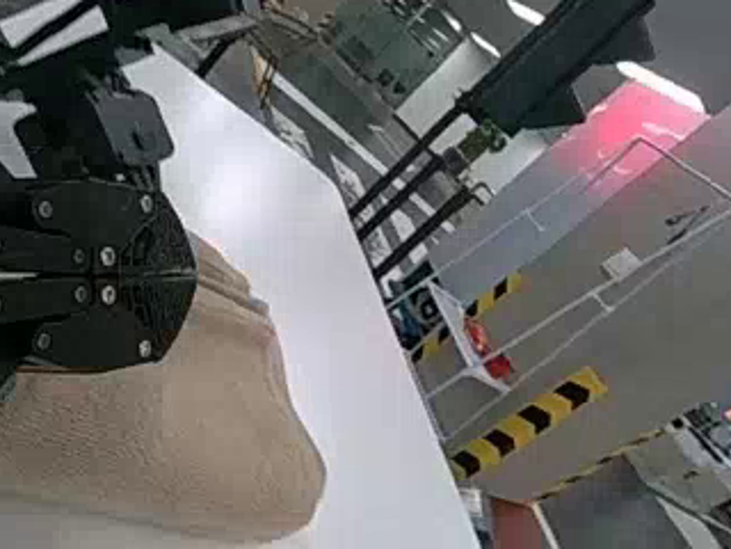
Which is closer to where the photo was taken from, pixel (x=709, y=174) or pixel (x=439, y=383)? Reply in plain English.
Answer: Comparing how far pixel (x=709, y=174) and pixel (x=439, y=383) are from the camera, the nearer is pixel (x=709, y=174).
How far into the scene is pixel (x=537, y=335), counting from the camera? Reply in plain English.
Answer: The z-distance from the camera to pixel (x=537, y=335) is 7.4 ft.
What's the length of the vector from pixel (x=537, y=335) to pixel (x=439, y=383)? Reply in plain English.
Answer: Pixel (x=537, y=335) and pixel (x=439, y=383) sit about 1.9 ft from each other.
At what distance from the camera does pixel (x=437, y=422) appear? Reply in plain English.
Answer: Relative to the camera, pixel (x=437, y=422) sits at a depth of 7.8 ft.
Looking at this photo, what's the depth of pixel (x=245, y=72)? Reply in plain English.
Answer: In camera coordinates, pixel (x=245, y=72) has a depth of 14.3 ft.
